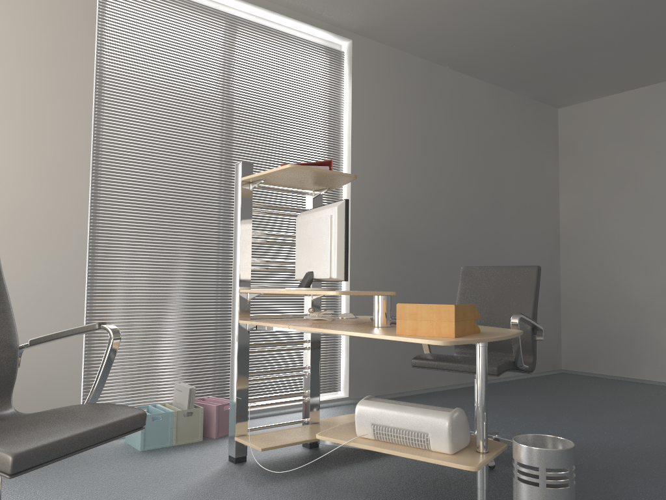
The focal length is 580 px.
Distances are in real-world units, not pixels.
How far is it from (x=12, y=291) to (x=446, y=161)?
12.3 ft

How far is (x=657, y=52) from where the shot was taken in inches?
199

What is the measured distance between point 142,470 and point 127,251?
1348mm

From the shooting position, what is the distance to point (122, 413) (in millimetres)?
1637

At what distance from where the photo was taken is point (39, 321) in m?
3.19

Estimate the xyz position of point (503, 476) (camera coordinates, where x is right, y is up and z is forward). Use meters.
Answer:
(0.82, -1.10, 2.79)

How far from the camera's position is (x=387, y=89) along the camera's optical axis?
16.2 ft

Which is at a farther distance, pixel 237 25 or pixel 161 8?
pixel 237 25

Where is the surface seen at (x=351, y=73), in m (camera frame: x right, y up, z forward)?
(0.15, 1.44, 4.71)

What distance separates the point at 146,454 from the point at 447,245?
3.25 m

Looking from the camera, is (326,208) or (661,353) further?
(661,353)

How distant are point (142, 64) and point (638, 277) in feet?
16.5

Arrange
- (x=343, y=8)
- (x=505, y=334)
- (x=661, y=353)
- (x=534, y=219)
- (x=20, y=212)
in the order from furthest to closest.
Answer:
1. (x=534, y=219)
2. (x=661, y=353)
3. (x=343, y=8)
4. (x=20, y=212)
5. (x=505, y=334)

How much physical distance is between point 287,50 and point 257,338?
7.16 ft

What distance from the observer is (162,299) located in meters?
3.70

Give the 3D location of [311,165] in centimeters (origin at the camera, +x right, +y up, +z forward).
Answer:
(-11, 43, 296)

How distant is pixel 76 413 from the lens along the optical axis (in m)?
1.59

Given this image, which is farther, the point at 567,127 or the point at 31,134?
the point at 567,127

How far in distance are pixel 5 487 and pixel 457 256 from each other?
13.1 feet

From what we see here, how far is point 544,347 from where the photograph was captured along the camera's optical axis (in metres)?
6.25

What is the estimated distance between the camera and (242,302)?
3.01m

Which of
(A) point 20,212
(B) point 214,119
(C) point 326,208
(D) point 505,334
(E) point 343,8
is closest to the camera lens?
(D) point 505,334

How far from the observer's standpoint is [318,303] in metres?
3.32
